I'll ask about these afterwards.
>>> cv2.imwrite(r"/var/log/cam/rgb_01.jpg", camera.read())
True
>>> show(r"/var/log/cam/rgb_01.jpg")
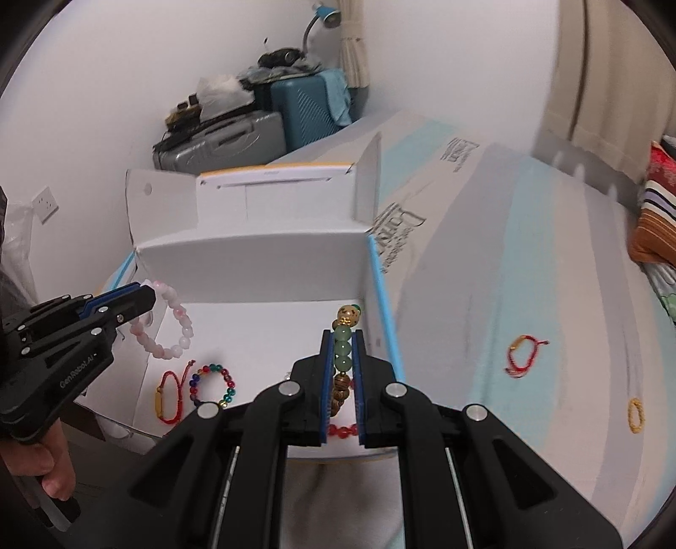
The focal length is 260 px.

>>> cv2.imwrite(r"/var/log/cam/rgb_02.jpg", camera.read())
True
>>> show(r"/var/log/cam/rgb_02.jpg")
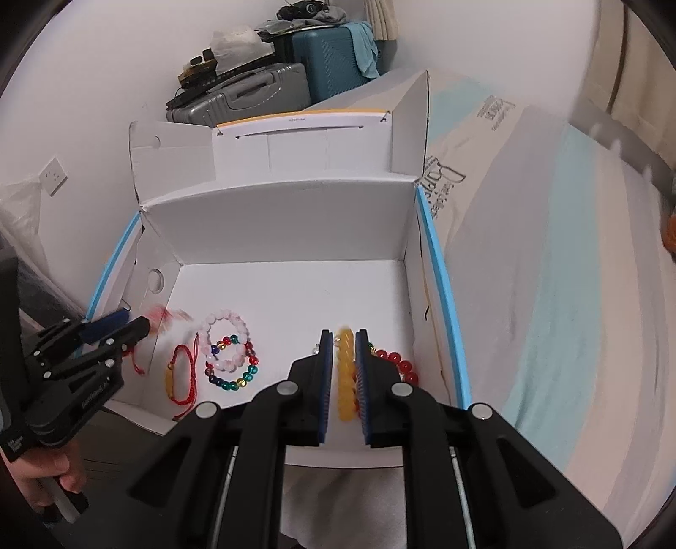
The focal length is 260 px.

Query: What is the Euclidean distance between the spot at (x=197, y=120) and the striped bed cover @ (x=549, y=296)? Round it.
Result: 33 inches
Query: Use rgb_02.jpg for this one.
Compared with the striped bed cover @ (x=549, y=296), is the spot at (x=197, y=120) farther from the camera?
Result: yes
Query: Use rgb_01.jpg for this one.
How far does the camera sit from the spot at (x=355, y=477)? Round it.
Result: 8 inches
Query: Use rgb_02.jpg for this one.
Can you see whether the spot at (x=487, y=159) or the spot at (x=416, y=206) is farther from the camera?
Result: the spot at (x=487, y=159)
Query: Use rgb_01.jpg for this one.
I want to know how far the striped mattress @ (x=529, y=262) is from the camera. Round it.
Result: 17 inches
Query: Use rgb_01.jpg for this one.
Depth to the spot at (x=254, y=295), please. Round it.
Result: 14 inches
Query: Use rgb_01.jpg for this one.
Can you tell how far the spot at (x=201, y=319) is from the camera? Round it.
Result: 14 inches
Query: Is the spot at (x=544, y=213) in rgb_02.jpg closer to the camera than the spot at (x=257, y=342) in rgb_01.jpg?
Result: no
